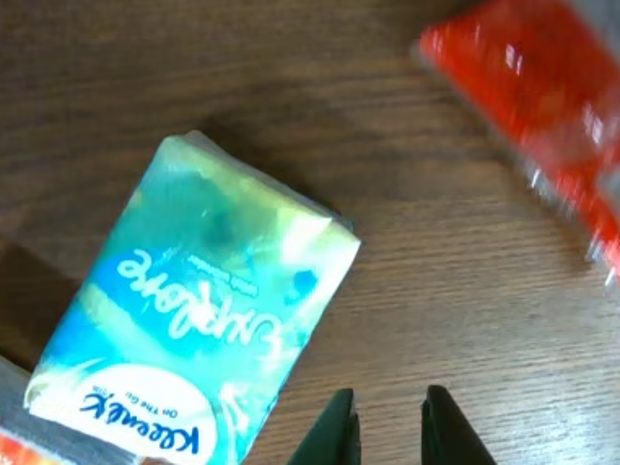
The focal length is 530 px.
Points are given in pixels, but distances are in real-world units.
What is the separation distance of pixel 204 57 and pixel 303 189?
4.4 cm

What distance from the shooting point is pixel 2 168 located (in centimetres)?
14.9

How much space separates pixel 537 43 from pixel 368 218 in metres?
0.07

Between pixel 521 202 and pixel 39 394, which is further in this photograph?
pixel 521 202

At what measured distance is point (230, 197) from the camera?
0.13 m

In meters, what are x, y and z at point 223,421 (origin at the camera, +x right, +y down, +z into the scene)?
(-0.021, 0.047, 0.137)

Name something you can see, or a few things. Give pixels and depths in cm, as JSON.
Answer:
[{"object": "teal tissue pack", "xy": [199, 325], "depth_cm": 13.2}]

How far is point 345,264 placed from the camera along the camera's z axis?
0.13 metres

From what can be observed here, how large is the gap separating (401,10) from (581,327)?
0.387 ft

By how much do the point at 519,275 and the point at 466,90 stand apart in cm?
6.1

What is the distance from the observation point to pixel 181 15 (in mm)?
145

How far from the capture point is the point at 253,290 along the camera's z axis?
0.431 ft

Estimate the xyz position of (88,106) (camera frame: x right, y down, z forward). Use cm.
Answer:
(-5.7, -3.3, 14.8)

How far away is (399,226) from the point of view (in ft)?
0.52

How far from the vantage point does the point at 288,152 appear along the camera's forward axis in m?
0.15

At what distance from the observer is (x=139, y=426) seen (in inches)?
5.32

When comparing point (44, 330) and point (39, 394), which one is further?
point (44, 330)
